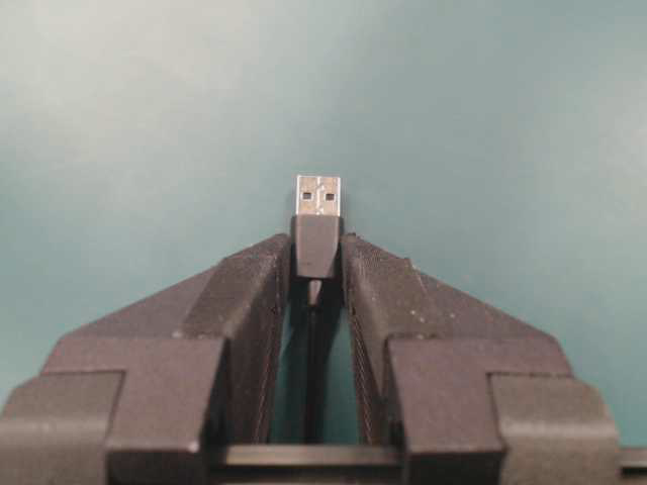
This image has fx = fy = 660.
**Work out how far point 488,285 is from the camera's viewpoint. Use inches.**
6.1 inches.

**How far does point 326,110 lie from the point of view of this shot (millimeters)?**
166 millimeters.

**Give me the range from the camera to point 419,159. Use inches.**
6.4 inches.

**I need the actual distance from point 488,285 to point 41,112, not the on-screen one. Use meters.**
0.116 meters.

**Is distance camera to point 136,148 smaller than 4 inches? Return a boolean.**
False

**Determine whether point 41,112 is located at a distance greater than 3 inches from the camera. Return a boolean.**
True

